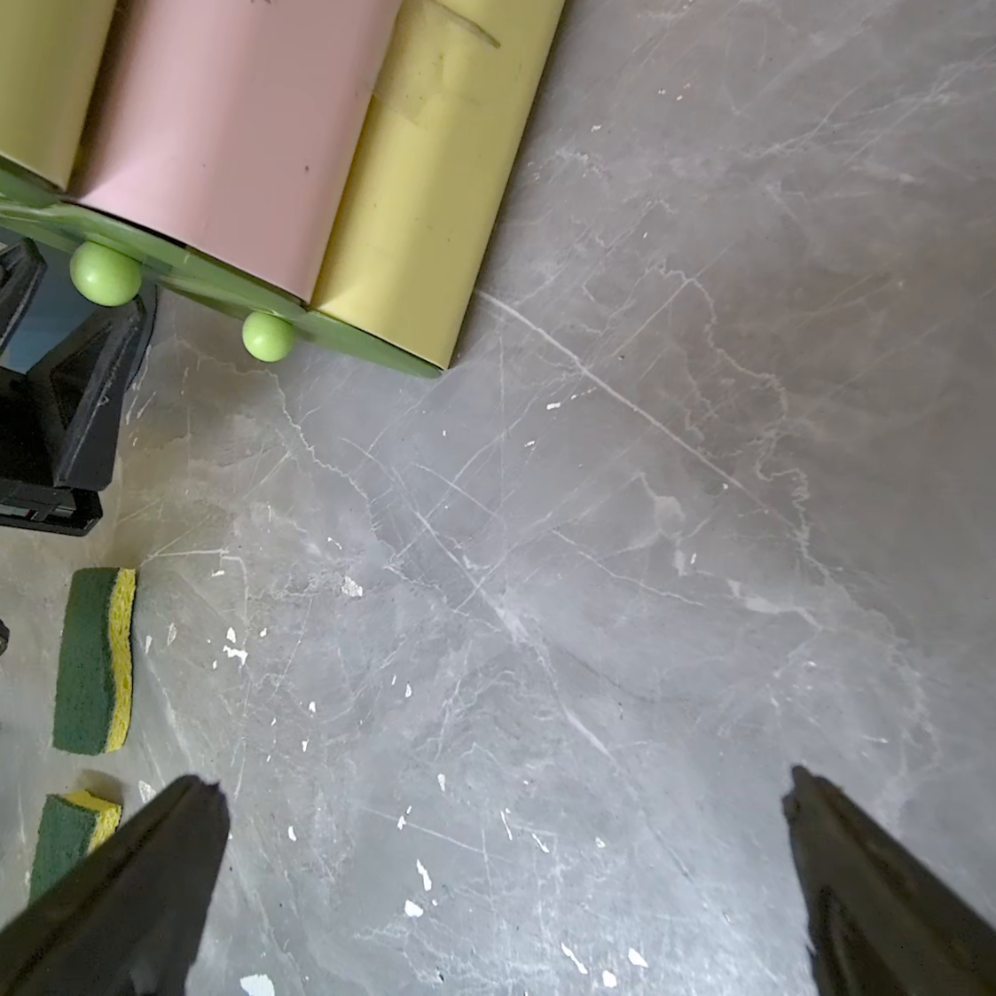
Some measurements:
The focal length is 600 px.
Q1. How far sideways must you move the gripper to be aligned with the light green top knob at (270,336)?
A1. left by 9.0cm

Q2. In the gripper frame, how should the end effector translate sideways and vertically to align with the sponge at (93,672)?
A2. left by 25.9cm, then down by 19.6cm

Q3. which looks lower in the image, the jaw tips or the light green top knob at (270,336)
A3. the jaw tips

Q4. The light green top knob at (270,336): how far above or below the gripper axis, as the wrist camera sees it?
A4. up by 2.4cm

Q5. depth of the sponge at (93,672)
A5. approx. 38.8cm

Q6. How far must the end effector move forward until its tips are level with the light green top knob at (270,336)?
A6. approx. 17.5cm

